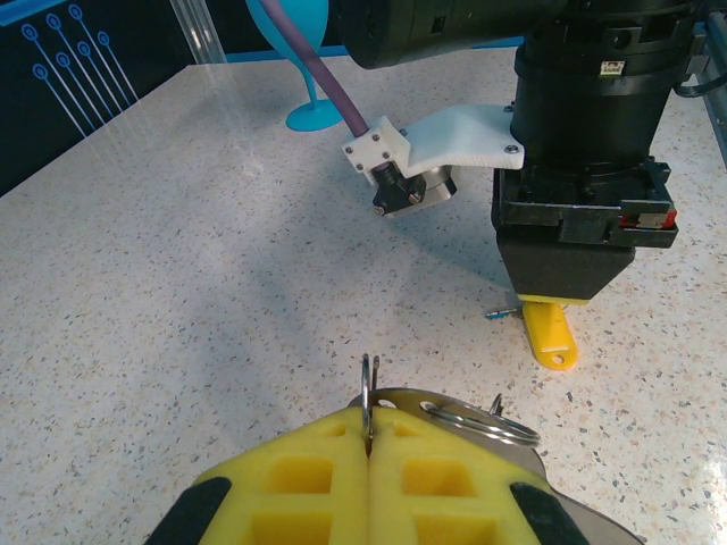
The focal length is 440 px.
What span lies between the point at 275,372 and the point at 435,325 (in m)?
0.10

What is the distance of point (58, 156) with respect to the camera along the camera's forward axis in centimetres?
57.5

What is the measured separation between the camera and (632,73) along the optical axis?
0.15 meters

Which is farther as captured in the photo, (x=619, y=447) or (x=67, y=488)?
(x=67, y=488)

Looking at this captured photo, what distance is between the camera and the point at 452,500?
6.0 cm

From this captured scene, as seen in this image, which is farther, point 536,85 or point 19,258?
point 19,258

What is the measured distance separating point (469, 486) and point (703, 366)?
0.22 meters

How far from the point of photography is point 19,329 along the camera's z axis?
33.4 cm

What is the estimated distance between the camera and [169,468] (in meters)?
0.23

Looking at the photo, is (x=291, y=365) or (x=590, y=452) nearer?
(x=590, y=452)

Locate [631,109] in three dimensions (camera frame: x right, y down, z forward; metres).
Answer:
(0.095, -0.058, 0.155)

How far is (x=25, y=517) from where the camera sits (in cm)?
22.8

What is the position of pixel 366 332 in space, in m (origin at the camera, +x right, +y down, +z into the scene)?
(0.002, 0.037, 0.275)

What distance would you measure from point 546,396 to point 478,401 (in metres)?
0.03

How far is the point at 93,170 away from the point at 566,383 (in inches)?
21.10

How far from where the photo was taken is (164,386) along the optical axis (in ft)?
0.89

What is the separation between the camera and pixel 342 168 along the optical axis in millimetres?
416
